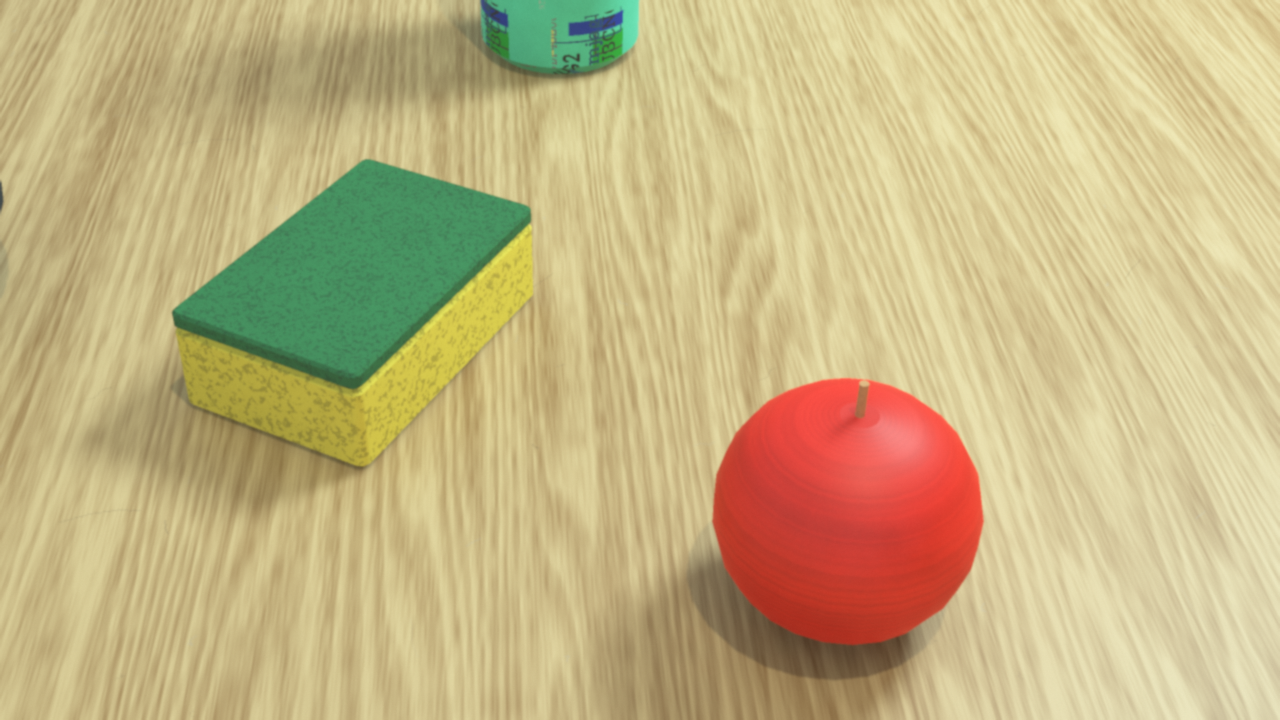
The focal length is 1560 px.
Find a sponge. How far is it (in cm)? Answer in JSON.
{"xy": [356, 309], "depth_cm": 47.0}
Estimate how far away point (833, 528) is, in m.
0.377
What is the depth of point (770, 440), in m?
0.393
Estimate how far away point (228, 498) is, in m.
0.457
